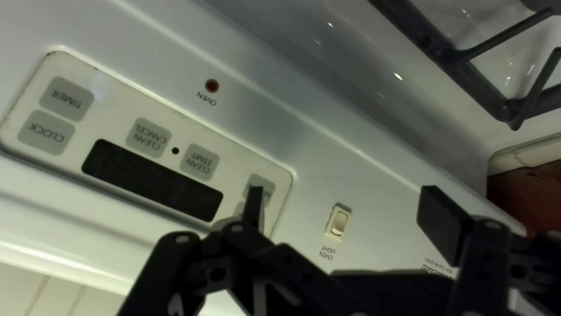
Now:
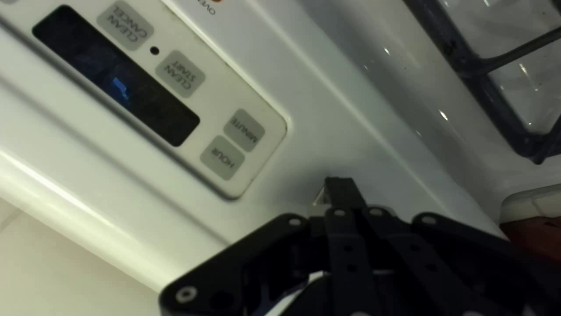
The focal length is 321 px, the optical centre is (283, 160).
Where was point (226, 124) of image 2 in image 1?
[244, 191]
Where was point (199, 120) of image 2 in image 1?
[222, 195]
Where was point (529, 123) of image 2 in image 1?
[506, 93]
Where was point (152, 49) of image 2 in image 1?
[173, 150]
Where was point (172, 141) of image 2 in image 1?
[205, 218]
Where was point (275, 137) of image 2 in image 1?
[284, 187]
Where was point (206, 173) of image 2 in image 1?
hidden
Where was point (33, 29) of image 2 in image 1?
[82, 167]
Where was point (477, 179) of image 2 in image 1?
[463, 145]
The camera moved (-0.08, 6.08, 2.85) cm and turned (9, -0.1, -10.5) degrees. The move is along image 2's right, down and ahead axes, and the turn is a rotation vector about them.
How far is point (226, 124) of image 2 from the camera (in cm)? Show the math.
Same point in image 1: (244, 191)
Lens distortion: small
With the camera's turn undone = (244, 191) rotated by (-9, 0.1, 10.5) degrees = (234, 235)
Disparity in y = 235 - 124 = 111 px
Pixels from centre = 235 - 160 = 75 px
Depth = (focal length · move down - pixels from centre · move ahead) / disparity = (321 · 6.08 - 75 · 2.85) / 111 = (1951.68 - 213.75) / 111 = 1737.93 / 111 = 15.7 cm
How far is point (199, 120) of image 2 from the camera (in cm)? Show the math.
Same point in image 1: (222, 195)
Lens distortion: small
With the camera's turn undone = (222, 195) rotated by (-9, 0.1, 10.5) degrees = (211, 235)
Disparity in y = 235 - 120 = 115 px
Pixels from centre = 235 - 160 = 75 px
Depth = (focal length · move down - pixels from centre · move ahead) / disparity = (321 · 6.08 - 75 · 2.85) / 115 = (1951.68 - 213.75) / 115 = 1737.93 / 115 = 15.1 cm
